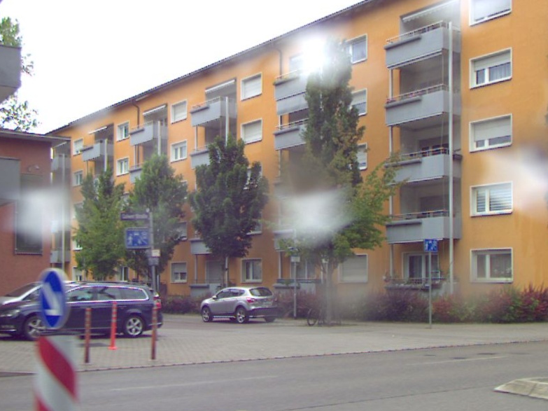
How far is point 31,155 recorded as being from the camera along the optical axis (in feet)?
81.7

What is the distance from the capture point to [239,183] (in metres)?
39.3

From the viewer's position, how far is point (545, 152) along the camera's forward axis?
98.7 ft

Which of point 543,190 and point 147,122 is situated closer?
point 543,190

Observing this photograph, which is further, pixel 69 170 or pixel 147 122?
pixel 69 170

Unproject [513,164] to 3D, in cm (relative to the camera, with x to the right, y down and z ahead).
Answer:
(1002, -161, 3100)

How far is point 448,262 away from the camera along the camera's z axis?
32.5 metres

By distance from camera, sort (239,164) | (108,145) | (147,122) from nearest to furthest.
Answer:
(239,164) < (147,122) < (108,145)

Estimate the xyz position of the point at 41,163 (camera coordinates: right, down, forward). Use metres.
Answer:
(-8.66, -1.54, 25.09)

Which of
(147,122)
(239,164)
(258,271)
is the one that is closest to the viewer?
(239,164)

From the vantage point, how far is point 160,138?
52301mm

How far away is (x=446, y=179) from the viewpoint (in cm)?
3244

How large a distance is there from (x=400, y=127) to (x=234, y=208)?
1017 cm

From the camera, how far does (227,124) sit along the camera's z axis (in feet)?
154

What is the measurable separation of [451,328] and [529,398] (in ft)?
43.1

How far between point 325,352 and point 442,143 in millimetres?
25249

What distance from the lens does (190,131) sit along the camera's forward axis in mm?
48109

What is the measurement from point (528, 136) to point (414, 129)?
6.61 m

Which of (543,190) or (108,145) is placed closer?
(543,190)

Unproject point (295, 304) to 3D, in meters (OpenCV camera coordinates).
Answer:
(0.95, 4.43, 32.12)

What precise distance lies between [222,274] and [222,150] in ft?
25.2

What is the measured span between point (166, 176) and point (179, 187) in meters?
1.43

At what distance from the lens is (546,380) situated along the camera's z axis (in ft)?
29.1
